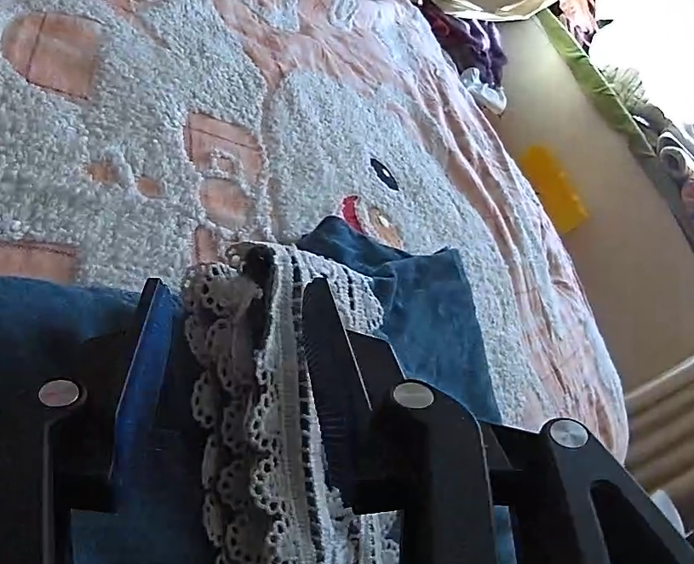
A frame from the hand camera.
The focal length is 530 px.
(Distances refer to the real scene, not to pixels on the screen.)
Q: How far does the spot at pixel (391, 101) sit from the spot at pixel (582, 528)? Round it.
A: 45 cm
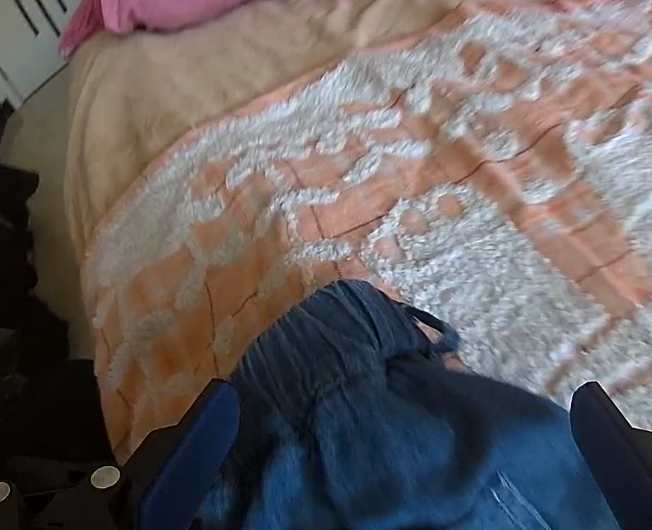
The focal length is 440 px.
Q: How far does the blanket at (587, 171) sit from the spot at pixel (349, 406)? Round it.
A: 17 cm
